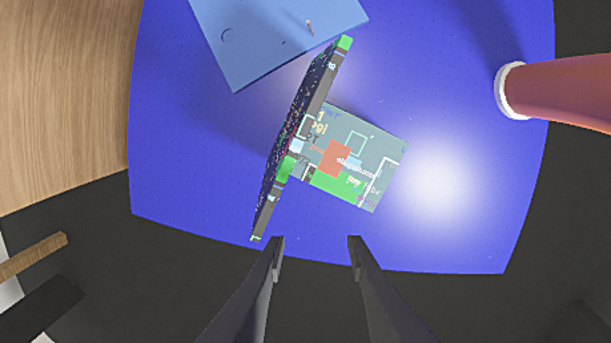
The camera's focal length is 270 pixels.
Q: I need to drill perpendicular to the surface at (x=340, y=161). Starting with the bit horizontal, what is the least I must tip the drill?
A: Around 90 deg.
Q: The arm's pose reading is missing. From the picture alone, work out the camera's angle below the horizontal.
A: Around 74 deg.
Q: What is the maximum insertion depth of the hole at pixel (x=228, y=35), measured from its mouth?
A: Around 0.6 cm.
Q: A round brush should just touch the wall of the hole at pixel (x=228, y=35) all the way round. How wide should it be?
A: Around 2.3 cm.
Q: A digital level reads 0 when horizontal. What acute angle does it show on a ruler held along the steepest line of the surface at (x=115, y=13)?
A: Around 90 deg.
